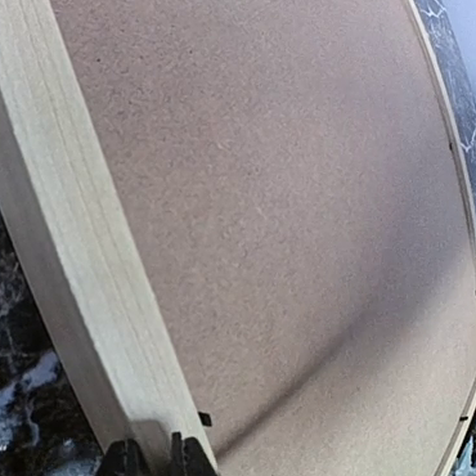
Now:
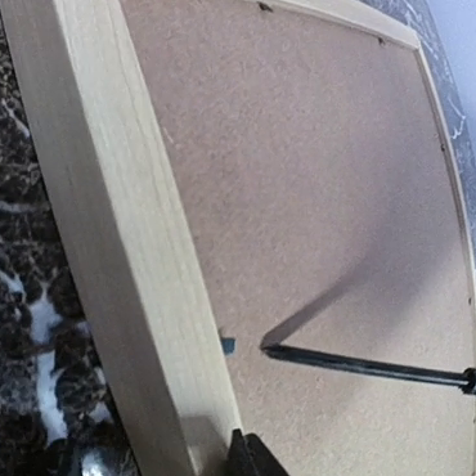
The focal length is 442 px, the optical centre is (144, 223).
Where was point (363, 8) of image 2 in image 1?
out of view
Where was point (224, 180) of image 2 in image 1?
out of view
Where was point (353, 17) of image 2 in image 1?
out of view
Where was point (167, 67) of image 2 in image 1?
out of view
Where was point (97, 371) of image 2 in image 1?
out of view
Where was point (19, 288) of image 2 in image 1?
out of view
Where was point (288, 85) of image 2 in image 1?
out of view
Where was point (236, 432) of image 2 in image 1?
on the gripper
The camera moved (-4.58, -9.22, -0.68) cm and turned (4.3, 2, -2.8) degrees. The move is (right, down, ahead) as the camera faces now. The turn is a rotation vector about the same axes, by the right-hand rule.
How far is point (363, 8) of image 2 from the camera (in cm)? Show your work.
In image 1: out of view, so can't triangulate
Depth by eye: about 22.0 cm
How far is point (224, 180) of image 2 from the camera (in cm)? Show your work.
In image 1: out of view, so can't triangulate
Depth by eye: about 12.2 cm
